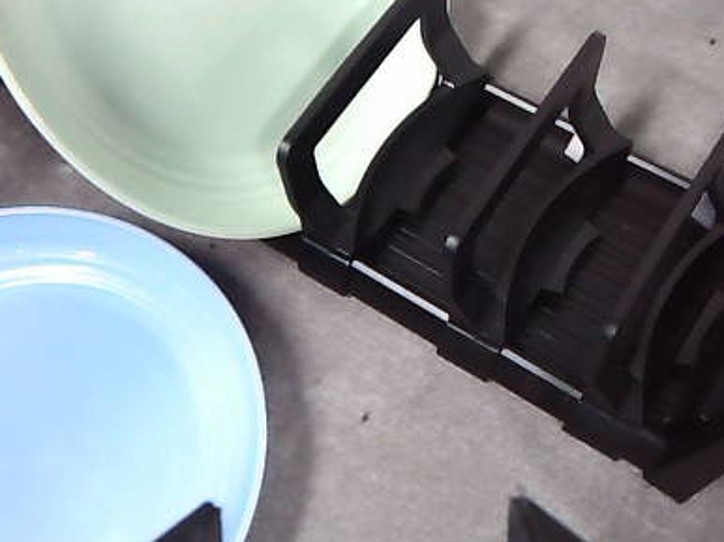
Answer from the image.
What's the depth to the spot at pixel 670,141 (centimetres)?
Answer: 37.6
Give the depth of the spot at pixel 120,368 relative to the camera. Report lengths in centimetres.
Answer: 33.8
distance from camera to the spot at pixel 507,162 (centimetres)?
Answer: 28.6
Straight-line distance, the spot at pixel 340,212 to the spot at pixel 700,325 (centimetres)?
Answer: 14.5
